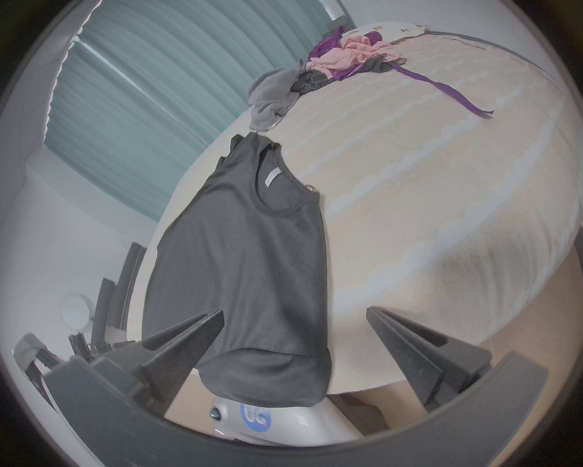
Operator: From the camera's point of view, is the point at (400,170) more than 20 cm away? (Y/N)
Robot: N
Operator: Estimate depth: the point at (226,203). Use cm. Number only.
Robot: 27.6
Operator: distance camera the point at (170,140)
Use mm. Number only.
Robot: 1293
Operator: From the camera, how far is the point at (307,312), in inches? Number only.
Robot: 4.3
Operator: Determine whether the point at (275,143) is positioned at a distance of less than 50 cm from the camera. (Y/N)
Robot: Y
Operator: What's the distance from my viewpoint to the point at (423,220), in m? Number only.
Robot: 0.093
